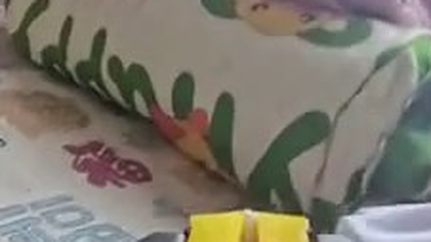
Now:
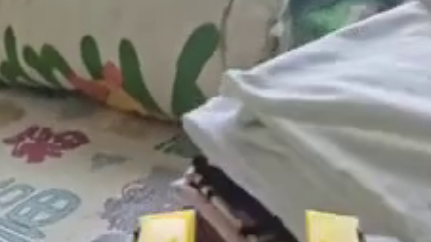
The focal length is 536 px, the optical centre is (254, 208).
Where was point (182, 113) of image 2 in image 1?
[258, 189]
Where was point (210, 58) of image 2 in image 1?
[312, 148]
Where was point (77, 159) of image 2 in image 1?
[139, 196]
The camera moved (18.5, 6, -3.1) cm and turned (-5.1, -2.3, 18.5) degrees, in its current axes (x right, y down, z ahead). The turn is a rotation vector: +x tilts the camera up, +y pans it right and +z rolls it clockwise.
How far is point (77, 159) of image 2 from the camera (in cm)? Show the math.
Match in image 1: (139, 196)
Lens distortion: too large to triangulate
Depth by eye ≈ 118.3 cm
